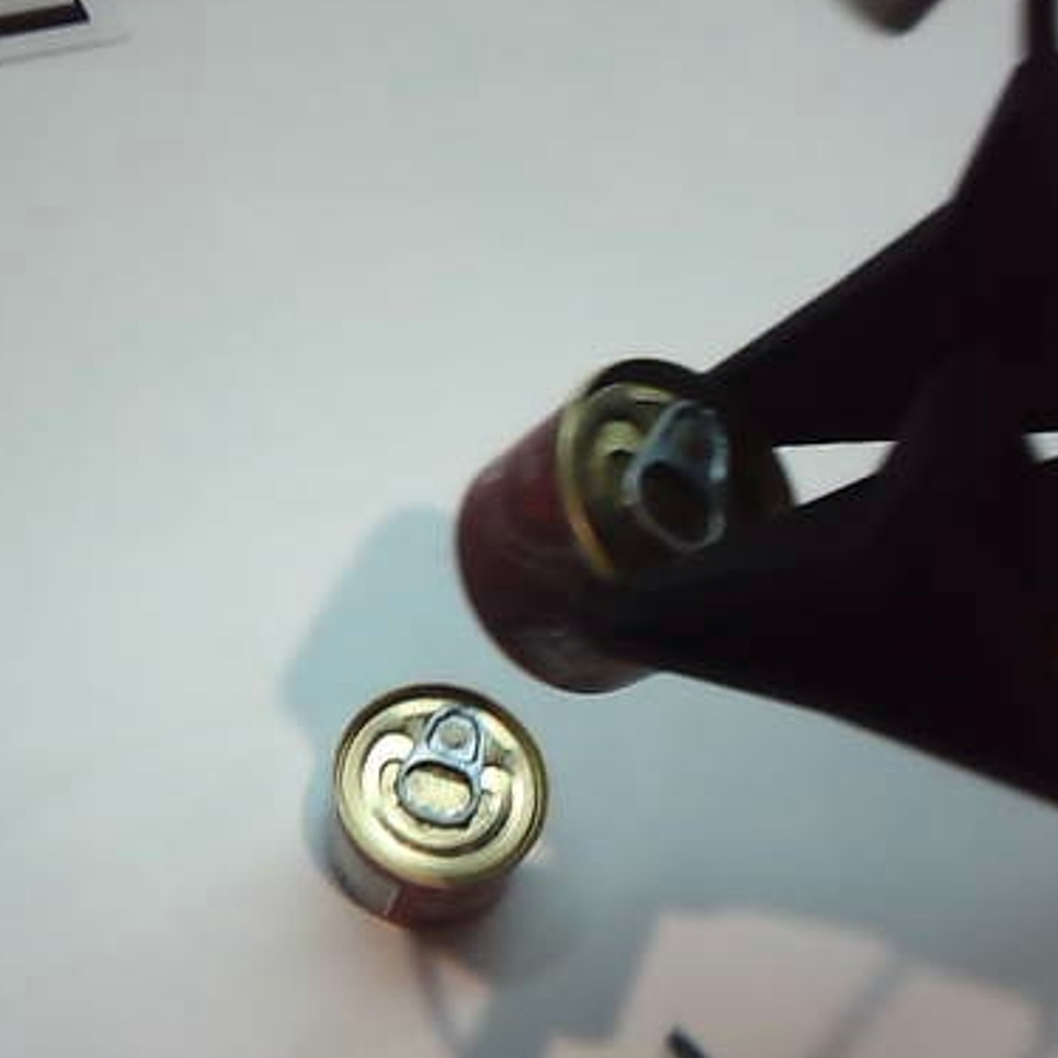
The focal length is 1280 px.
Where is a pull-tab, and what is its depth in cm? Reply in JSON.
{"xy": [439, 779], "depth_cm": 31.3}
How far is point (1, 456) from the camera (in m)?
0.41
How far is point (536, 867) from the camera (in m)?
0.35
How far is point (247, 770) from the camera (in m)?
0.36
